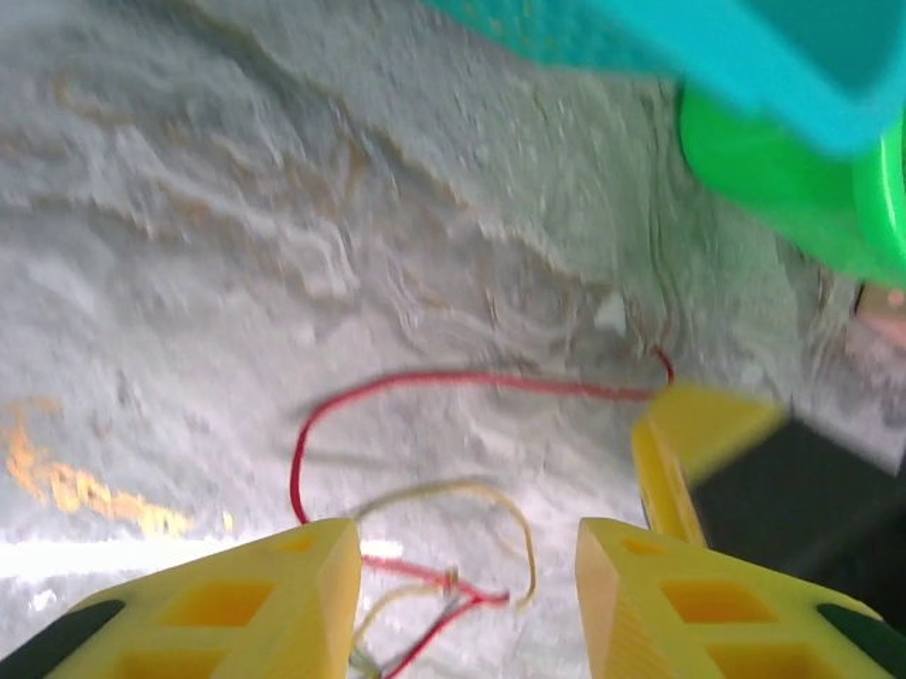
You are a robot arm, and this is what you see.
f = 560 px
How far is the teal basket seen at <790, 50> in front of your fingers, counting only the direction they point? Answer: 0.054 metres
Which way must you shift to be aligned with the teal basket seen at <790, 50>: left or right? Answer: right
